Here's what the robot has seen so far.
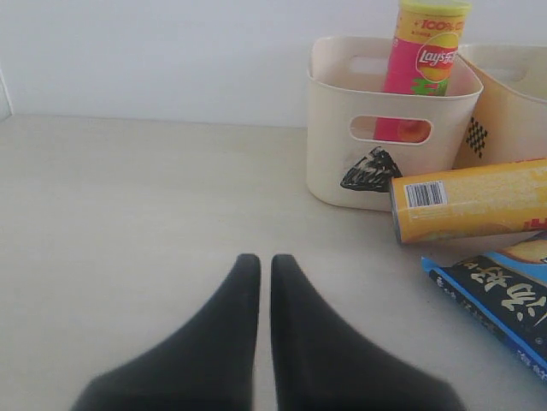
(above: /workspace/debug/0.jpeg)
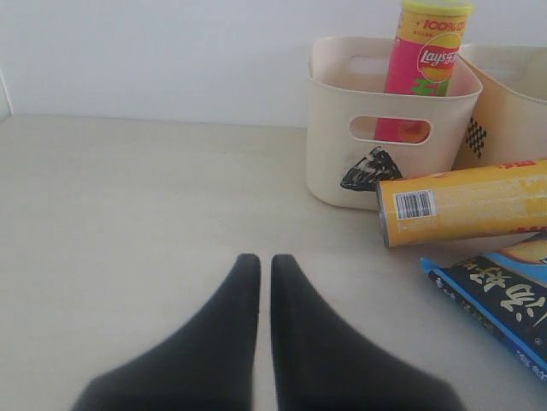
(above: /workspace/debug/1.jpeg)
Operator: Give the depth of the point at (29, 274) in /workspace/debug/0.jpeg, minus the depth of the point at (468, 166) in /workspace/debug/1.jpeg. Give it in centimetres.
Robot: -10.3cm
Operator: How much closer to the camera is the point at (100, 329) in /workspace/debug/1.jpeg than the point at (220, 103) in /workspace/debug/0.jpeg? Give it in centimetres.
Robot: 34.3cm
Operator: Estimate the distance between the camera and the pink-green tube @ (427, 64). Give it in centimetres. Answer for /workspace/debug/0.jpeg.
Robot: 43.0cm
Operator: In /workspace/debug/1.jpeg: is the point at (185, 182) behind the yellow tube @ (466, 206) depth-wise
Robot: yes
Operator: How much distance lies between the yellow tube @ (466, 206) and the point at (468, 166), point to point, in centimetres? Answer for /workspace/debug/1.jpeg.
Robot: 15.8cm
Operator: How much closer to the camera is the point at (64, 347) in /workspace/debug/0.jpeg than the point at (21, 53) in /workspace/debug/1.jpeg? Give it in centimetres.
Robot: 33.2cm
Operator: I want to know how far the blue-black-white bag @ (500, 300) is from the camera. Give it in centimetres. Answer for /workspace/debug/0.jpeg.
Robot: 29.7cm
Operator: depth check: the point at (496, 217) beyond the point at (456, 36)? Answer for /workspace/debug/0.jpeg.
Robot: no
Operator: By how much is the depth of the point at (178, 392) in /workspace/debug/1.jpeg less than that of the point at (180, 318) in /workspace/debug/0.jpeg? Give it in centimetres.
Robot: 29.3cm
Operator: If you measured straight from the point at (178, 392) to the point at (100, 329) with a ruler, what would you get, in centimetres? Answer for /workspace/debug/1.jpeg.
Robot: 32.1cm
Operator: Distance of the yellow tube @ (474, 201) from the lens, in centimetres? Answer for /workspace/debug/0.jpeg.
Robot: 35.2cm
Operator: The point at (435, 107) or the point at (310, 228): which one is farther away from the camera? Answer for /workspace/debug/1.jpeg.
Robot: the point at (310, 228)
